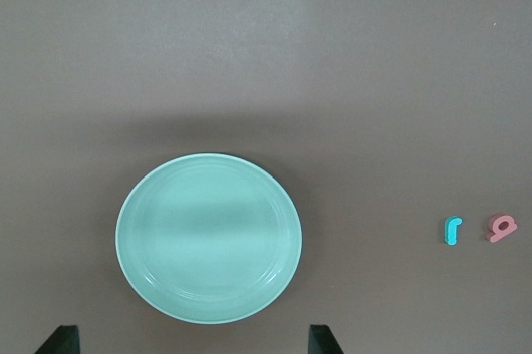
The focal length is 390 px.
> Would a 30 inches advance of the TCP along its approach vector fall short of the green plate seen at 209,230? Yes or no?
no
